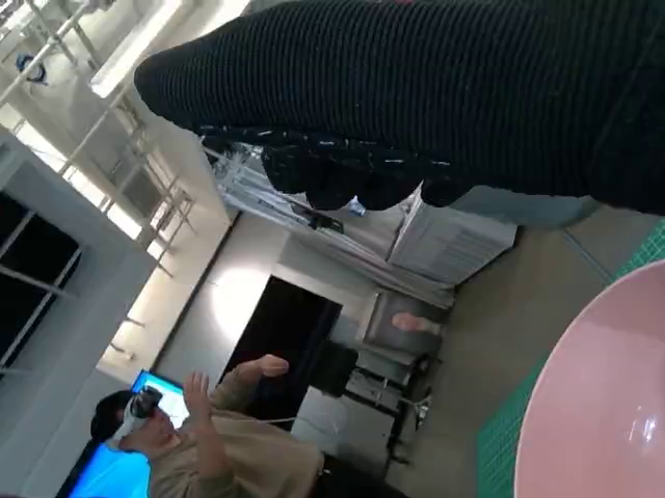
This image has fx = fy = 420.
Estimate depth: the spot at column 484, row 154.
Maybe 2.9 inches.
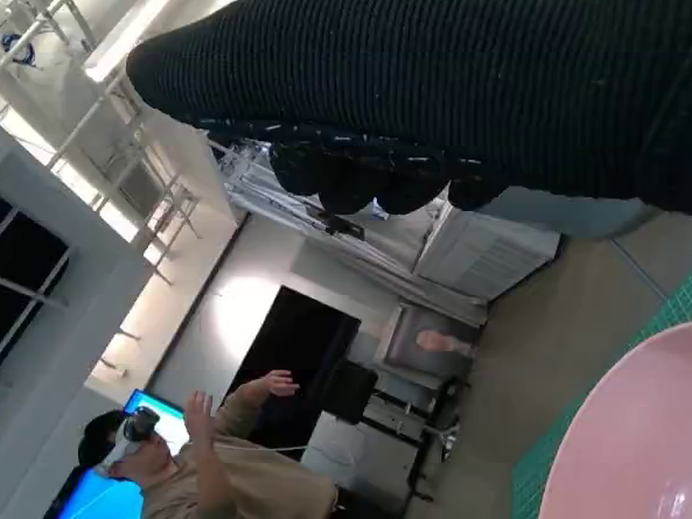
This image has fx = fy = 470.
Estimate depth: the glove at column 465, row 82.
Maybe 2.9 inches.
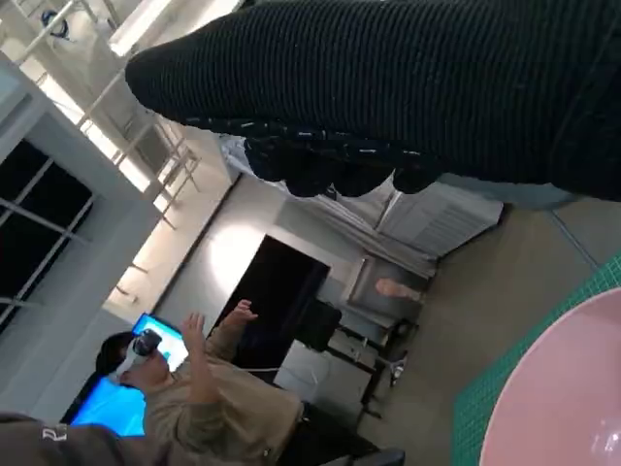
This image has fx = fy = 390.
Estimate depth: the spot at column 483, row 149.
Maybe 2.8 inches.
